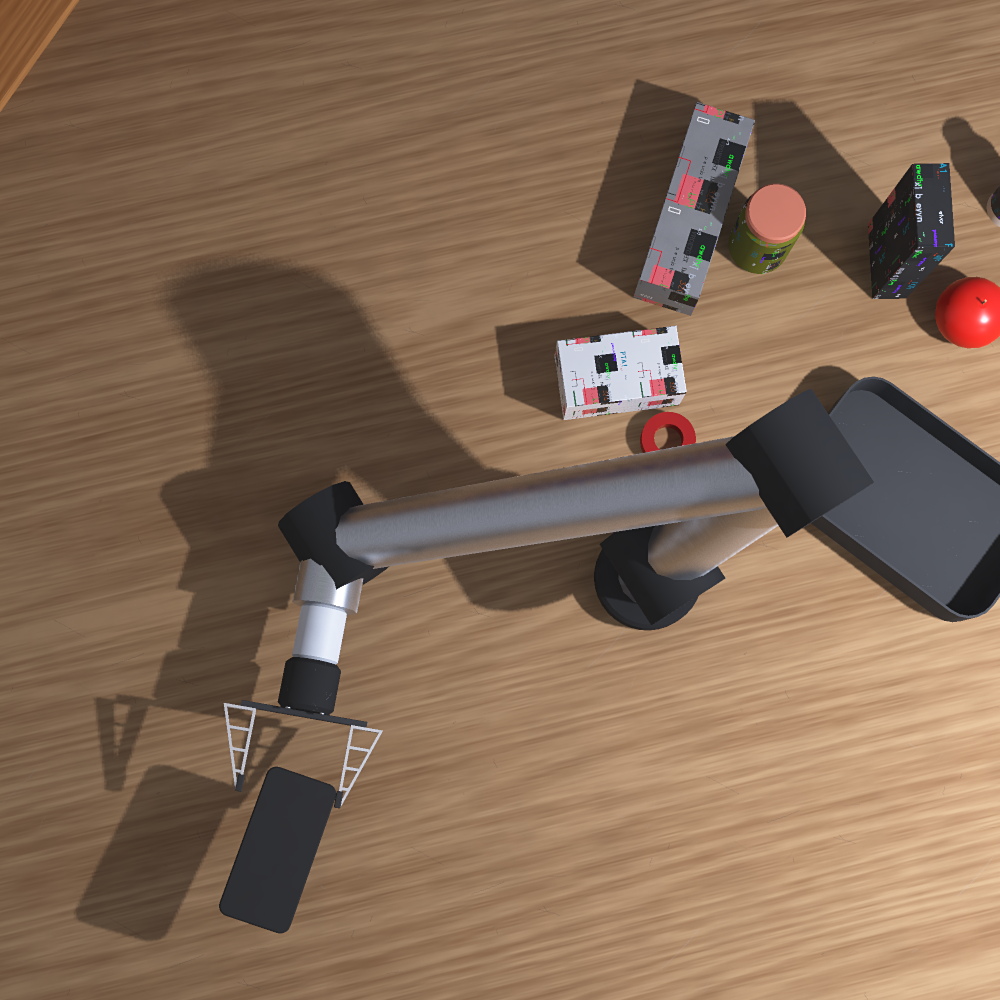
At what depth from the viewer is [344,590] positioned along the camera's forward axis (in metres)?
1.550

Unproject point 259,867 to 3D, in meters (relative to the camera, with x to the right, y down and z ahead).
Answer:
(-0.236, 0.361, 1.505)

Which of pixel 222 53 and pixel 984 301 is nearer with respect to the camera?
pixel 984 301

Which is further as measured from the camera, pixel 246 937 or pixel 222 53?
pixel 222 53

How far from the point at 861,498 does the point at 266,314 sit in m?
0.688

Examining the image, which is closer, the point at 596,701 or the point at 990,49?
the point at 596,701

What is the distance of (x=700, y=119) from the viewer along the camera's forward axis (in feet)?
5.479

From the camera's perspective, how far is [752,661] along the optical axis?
5.414 feet

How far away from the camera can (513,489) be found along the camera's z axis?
4.691 feet

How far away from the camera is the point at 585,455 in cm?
168.4

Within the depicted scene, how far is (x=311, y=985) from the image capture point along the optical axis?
1595mm

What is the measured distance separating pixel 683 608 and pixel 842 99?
0.619m

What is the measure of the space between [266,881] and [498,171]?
0.814 meters

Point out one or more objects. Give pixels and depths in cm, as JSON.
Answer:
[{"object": "jar", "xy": [767, 228], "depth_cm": 160.4}, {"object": "box", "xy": [694, 209], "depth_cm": 165.4}]

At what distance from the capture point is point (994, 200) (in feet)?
5.591

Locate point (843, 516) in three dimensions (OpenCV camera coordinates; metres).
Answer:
(0.375, 0.018, 1.672)

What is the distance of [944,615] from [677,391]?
37.2 cm

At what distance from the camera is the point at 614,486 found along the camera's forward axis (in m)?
1.361
